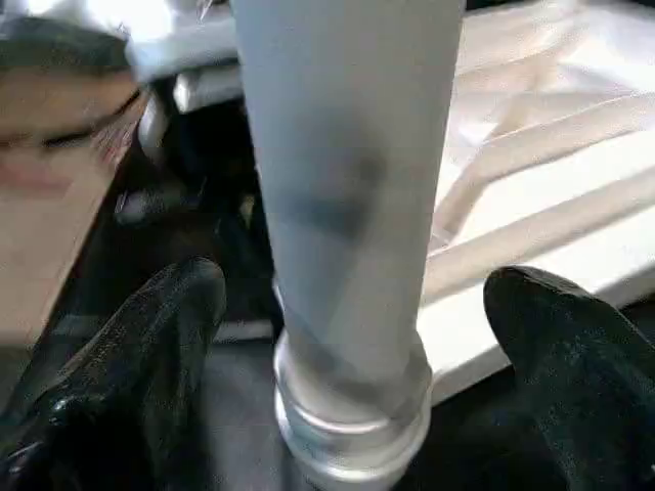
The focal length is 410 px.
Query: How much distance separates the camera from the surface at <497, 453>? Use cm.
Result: Approx. 20.4 centimeters
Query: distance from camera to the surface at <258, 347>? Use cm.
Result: Approx. 25.4 centimeters
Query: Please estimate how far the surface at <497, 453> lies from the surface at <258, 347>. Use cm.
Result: Approx. 14.6 centimeters
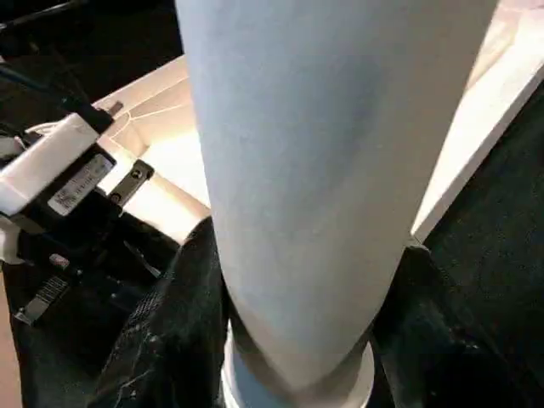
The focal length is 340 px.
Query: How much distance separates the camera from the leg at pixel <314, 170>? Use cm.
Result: Approx. 4.9 centimeters
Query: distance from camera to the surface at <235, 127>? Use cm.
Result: Approx. 4.9 centimeters
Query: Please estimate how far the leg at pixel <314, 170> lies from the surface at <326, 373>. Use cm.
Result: Approx. 6.1 centimeters
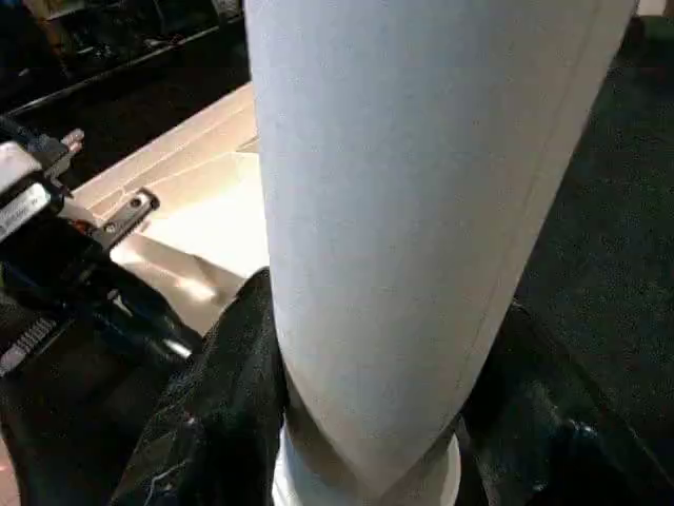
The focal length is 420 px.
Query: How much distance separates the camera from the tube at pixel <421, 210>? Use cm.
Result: Approx. 4.8 centimeters
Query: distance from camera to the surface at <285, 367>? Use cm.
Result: Approx. 7.5 centimeters
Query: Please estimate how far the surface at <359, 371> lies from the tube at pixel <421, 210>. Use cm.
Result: Approx. 2.8 centimeters
